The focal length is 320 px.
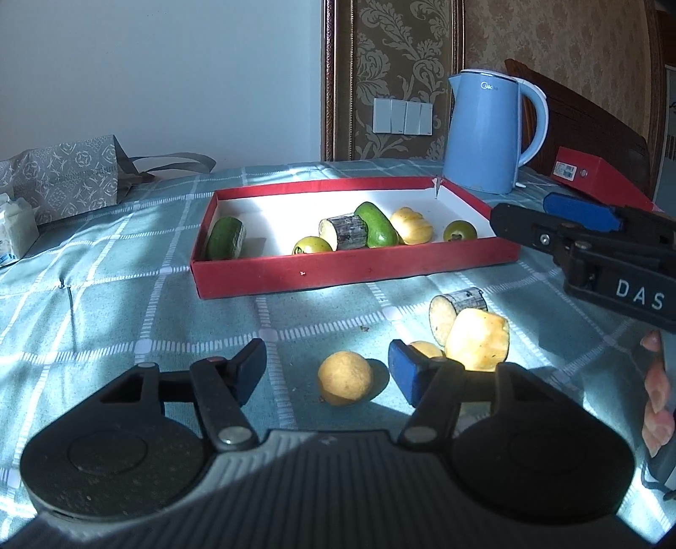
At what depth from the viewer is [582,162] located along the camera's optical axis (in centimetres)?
53.6

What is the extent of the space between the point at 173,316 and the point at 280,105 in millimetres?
612

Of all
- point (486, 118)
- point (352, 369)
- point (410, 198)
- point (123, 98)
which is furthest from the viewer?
point (123, 98)

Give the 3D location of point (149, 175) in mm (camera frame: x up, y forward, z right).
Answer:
(179, 522, -347)

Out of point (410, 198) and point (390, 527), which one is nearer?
point (390, 527)

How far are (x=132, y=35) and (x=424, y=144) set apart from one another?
80.9cm

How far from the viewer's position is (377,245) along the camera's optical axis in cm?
28.4

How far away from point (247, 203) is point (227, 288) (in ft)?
0.588

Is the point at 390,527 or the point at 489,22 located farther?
the point at 489,22

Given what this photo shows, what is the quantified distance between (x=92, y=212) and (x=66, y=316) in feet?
0.947

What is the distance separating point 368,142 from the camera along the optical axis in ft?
2.387

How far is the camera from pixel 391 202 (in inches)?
16.28

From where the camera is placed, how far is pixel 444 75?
69.2cm

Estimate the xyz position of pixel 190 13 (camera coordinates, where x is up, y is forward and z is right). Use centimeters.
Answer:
(58.6, 49.3, -31.8)

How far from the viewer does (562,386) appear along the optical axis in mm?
156

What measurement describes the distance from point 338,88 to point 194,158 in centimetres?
35.4

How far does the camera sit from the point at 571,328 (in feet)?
0.668

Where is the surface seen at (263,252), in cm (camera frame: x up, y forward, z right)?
(1.4, 29.6, -6.2)

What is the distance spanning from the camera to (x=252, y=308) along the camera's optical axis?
8.99 inches

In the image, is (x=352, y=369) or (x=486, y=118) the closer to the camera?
(x=352, y=369)

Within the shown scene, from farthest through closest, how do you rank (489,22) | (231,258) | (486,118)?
(489,22)
(486,118)
(231,258)

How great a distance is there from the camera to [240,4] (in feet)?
1.679

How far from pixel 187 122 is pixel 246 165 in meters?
0.183
